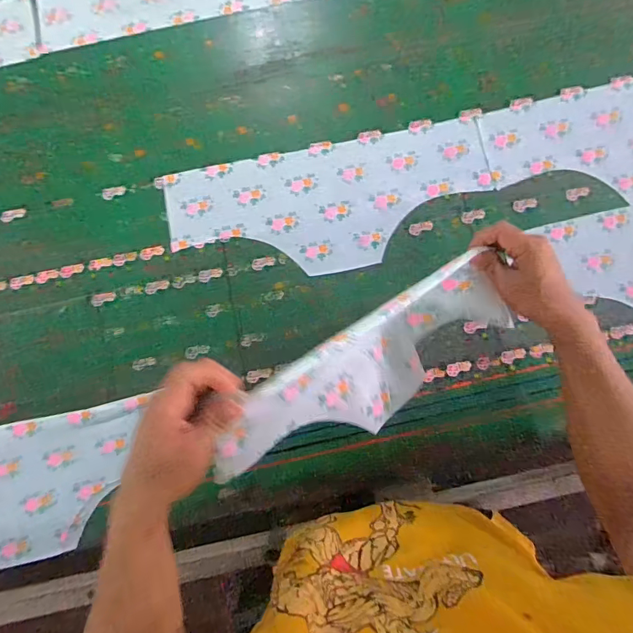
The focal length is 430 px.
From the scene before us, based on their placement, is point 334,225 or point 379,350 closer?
point 379,350

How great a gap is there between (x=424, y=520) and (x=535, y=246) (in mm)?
312

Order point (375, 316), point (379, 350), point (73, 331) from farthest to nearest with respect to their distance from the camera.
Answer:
point (73, 331)
point (379, 350)
point (375, 316)

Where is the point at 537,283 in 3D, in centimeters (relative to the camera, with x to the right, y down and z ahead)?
(21.9, -3.3, 42.3)

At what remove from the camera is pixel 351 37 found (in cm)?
64.7

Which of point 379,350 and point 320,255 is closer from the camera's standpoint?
point 379,350

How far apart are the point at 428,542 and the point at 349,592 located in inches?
4.53

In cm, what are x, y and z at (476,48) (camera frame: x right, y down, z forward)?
(24.2, -40.4, 64.6)

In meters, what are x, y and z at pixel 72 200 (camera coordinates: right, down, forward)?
(-0.352, -0.167, 0.619)

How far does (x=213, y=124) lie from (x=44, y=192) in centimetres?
26.3

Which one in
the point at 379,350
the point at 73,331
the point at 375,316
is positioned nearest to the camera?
the point at 375,316

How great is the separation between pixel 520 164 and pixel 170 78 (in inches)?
20.81

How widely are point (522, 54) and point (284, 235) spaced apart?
45.2 centimetres

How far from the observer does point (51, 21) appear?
658 mm

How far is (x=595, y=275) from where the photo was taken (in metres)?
0.59

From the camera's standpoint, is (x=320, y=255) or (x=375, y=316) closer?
(x=375, y=316)

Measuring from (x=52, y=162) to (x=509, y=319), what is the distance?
2.191 feet

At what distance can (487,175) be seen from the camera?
611 mm

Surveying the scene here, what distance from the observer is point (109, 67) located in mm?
645

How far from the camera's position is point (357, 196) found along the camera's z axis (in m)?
0.61

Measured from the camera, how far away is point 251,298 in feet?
1.96

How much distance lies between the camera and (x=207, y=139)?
629mm

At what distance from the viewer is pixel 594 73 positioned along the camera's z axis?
2.042 feet
